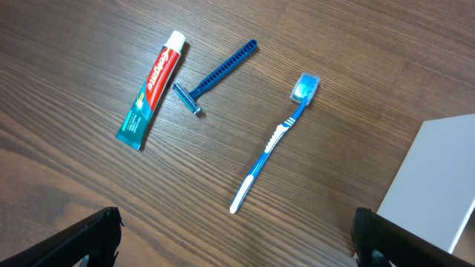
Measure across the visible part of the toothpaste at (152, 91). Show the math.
Real span ≈ 14.3 cm
Opposite edges: (127, 144), (181, 34)
Span in pixels = √((181 − 127)² + (144 − 34)²) = 123 px
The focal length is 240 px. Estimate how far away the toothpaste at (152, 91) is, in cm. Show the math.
Depth = focal length × real span / span in pixels = 240 × 14.3 / 123 = 27.9 cm
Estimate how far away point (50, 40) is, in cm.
29.9
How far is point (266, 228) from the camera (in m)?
0.280
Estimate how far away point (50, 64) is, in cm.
29.6
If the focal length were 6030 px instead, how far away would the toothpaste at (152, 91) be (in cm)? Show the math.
Depth = focal length × real span / span in pixels = 6030 × 14.3 / 123 = 701.0 cm
